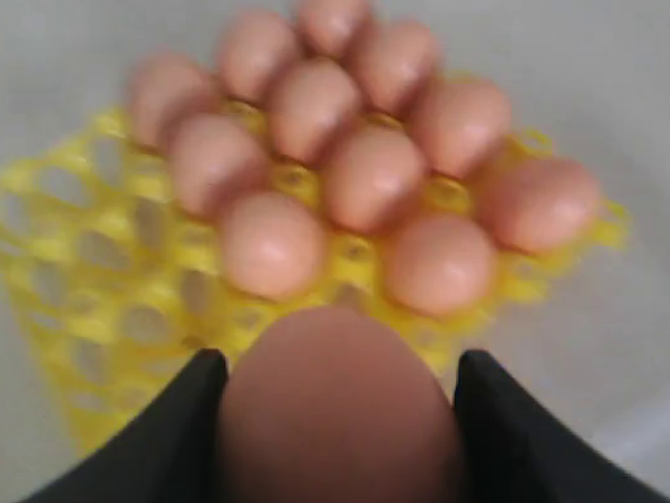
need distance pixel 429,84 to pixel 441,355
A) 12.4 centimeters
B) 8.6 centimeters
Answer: A)
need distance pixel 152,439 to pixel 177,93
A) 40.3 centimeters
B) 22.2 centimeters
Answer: B)
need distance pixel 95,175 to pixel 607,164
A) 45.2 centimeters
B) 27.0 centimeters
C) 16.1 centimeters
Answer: B)
